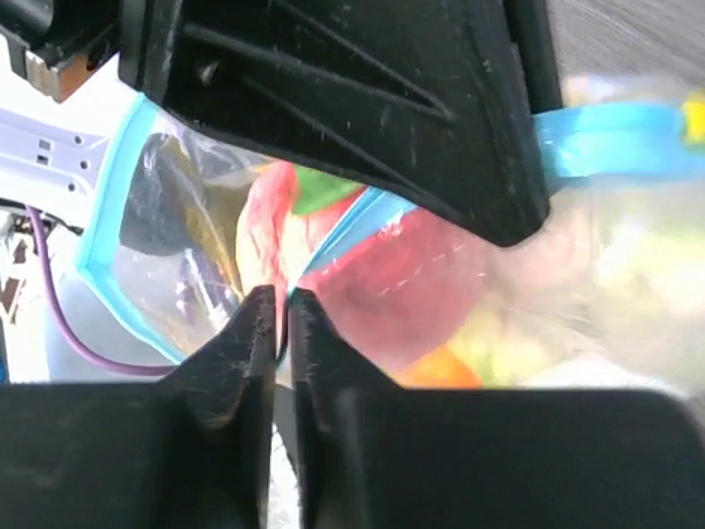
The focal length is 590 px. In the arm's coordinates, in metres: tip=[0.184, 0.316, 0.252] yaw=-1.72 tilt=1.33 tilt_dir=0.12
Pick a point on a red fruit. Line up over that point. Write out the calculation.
Red fruit: pixel (396, 297)
Where the gripper would land: (612, 373)
Error right in the image ≈ 0.019 m (as if seen from straight overhead; perspective puts the point's pixel left of the landing spot)
Error up in the image ≈ 0.003 m
Image right, in the arm's axes = (cos(yaw), sin(yaw)) = (cos(-1.72), sin(-1.72)) = (-0.149, -0.989)
Image up, in the arm's axes = (-sin(yaw), cos(yaw)) = (0.989, -0.149)
Move = error right · image right + error up · image up = 0.019 · (-0.149, -0.989) + 0.003 · (0.989, -0.149) = (0.000, -0.019) m
Goal = tip + move = (0.184, 0.316) + (0.000, -0.019) = (0.184, 0.297) m
Distance to move = √(0.000² + (-0.019)²) = 0.019 m
Lined up already (within 0.02 m)? 0.019 < 0.02, so yes
